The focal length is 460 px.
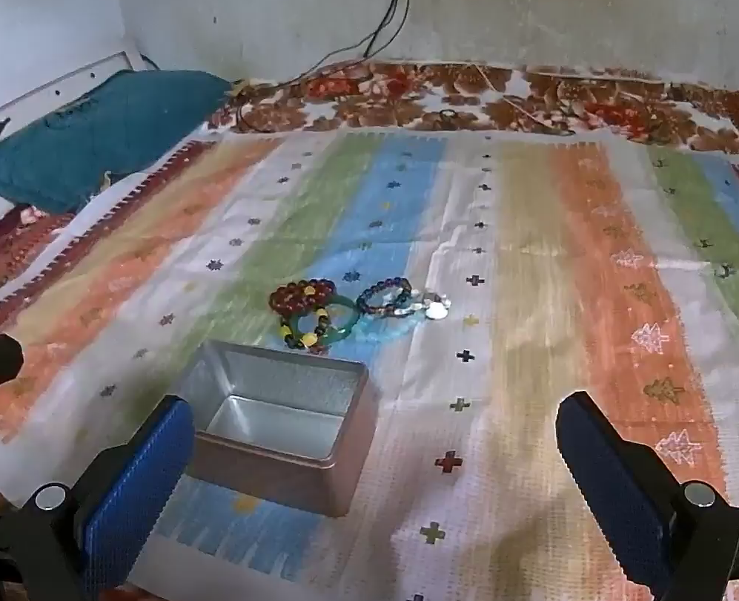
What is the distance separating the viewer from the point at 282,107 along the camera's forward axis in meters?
1.053

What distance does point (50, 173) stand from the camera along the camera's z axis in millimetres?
783

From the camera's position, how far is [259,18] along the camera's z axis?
1070mm

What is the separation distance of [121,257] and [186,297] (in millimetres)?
195

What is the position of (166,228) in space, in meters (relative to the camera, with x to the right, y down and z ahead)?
(-0.326, -0.113, 0.675)

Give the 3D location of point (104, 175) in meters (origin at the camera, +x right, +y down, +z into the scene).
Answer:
(-0.555, -0.253, 0.812)

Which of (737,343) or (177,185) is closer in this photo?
(737,343)

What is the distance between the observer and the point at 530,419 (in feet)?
1.127

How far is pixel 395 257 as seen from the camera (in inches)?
21.48

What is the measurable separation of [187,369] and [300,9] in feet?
3.525

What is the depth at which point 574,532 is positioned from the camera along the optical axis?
26.1cm

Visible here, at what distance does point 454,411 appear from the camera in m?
0.358

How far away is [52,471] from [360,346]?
0.325 meters

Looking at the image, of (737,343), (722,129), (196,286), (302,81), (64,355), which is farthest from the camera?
(302,81)

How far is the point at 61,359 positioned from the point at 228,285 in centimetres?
23.0

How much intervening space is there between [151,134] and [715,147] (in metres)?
1.253

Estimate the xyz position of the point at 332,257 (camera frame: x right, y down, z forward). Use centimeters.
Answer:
(-4.6, -5.4, 56.5)

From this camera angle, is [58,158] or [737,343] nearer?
[737,343]

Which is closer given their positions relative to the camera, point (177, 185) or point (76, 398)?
point (76, 398)

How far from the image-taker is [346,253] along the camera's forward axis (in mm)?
567

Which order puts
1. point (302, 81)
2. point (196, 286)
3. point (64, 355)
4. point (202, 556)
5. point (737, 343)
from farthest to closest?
point (302, 81) > point (196, 286) > point (64, 355) > point (737, 343) > point (202, 556)

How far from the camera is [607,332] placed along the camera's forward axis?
1.346 feet

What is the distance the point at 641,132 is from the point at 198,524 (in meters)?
0.982
